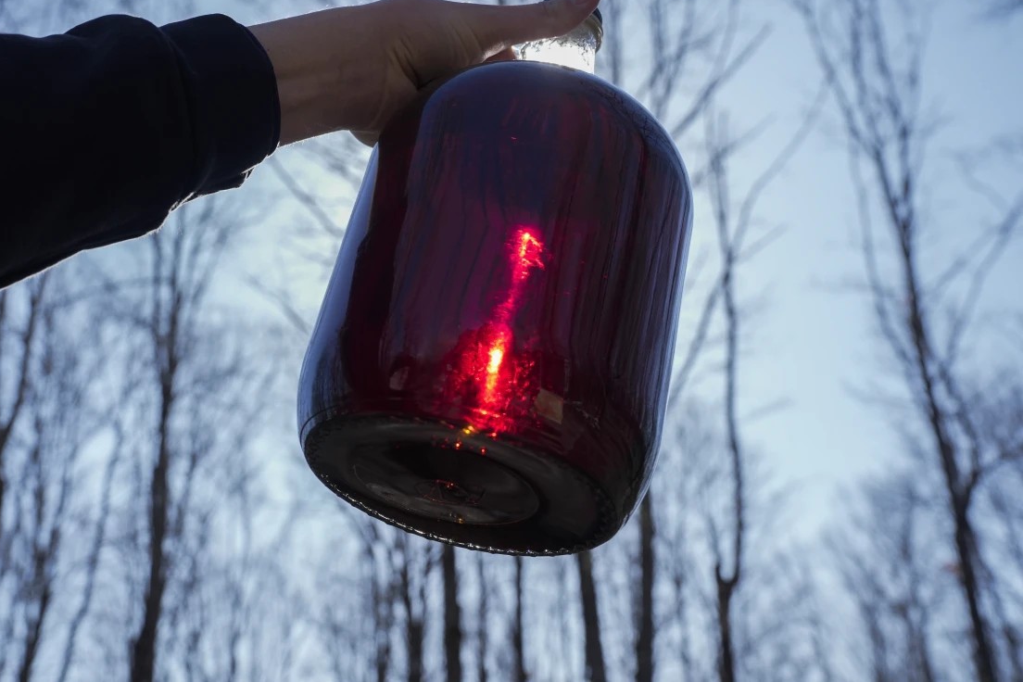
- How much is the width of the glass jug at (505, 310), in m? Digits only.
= 0.158
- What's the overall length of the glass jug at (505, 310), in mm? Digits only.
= 250
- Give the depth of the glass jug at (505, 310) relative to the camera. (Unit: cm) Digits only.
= 62.6
